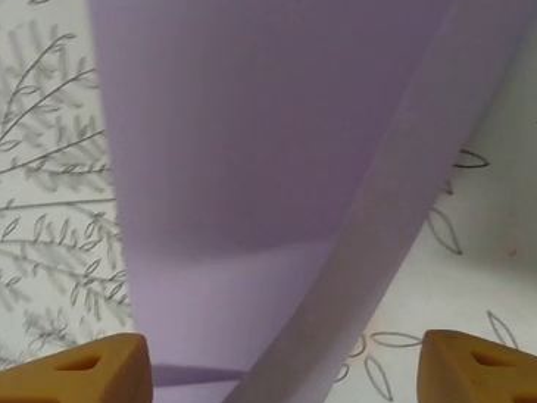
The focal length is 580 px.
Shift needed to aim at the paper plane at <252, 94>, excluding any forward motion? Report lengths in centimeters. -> left by 0.7 and up by 3.1
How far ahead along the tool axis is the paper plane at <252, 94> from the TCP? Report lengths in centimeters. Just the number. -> 4.0
